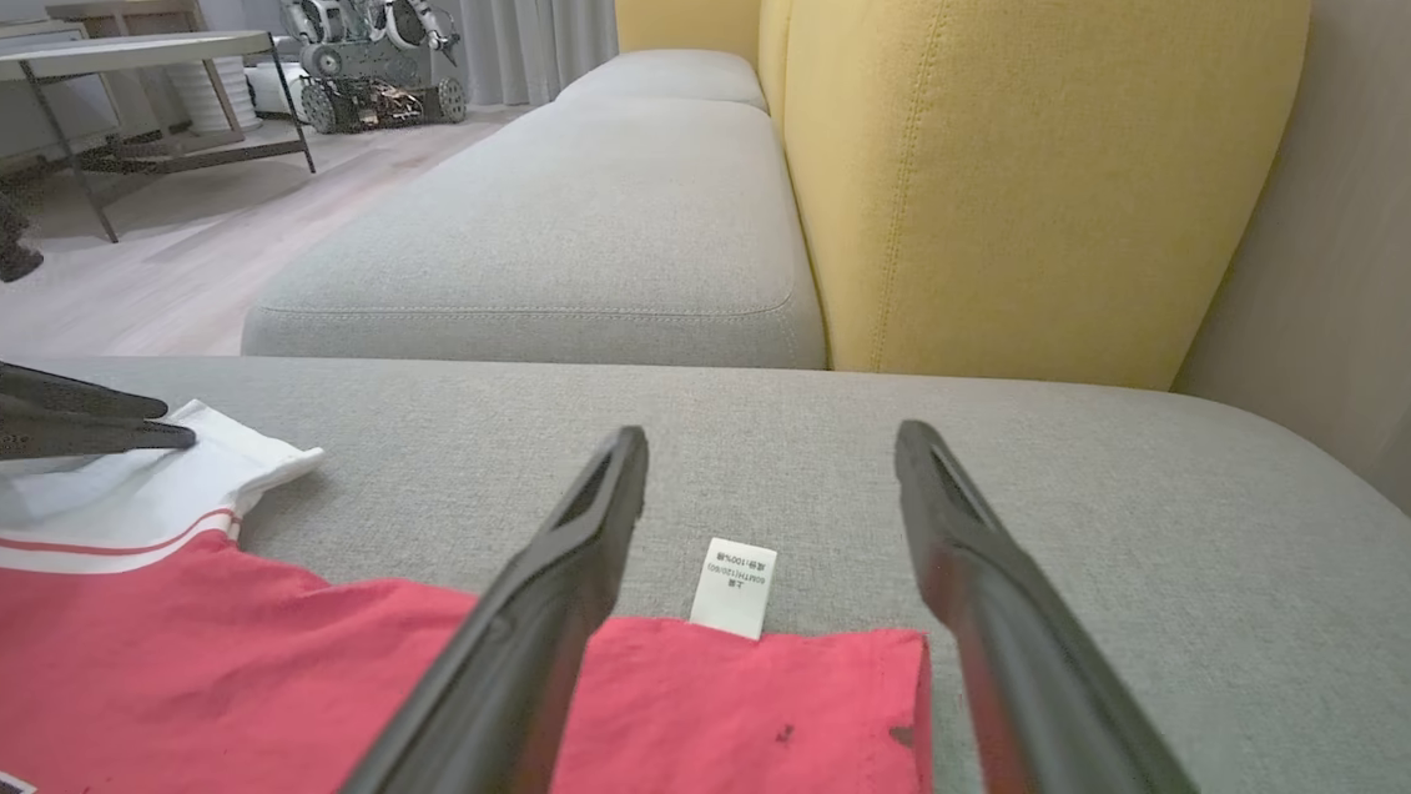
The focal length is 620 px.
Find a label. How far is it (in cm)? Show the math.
Location: (734, 586)
Edges: (723, 631), (745, 545)
Apparent size = sqrt((745 - 723)^2 + (631 - 545)^2) = 89 px
Real size ≈ 3.2 cm
Distance from the camera = focal length * real size / apparent size = 620 * 3.2 / 89 = 22.3 cm
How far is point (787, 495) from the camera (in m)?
0.29
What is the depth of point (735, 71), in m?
1.97
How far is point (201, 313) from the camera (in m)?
1.24
